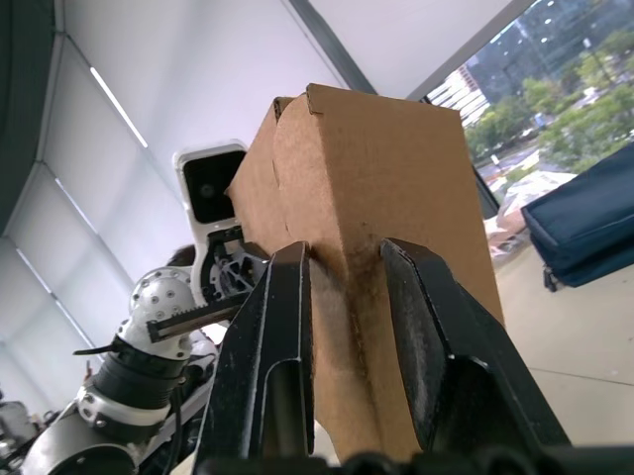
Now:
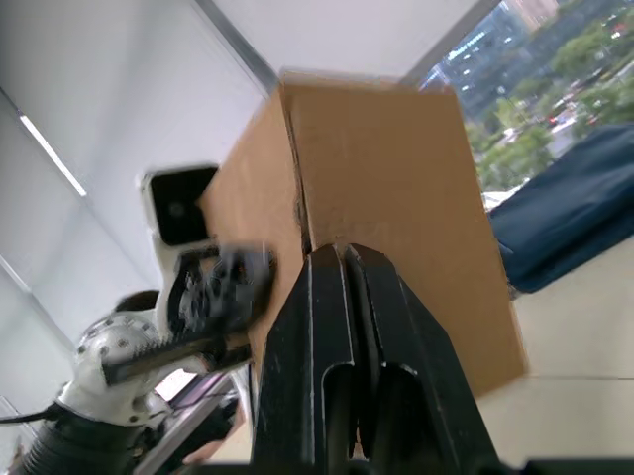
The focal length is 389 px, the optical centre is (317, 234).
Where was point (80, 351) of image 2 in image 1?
[136, 297]
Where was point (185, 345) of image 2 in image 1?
[213, 313]
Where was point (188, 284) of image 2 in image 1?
[216, 260]
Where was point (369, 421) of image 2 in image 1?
on the gripper
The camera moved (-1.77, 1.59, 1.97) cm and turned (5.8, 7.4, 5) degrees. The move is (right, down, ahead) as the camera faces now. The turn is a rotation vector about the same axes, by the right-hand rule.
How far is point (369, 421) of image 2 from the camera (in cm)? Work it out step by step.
Match in image 1: it moves with the camera, so can't triangulate
Estimated depth ≈ 6.4 cm
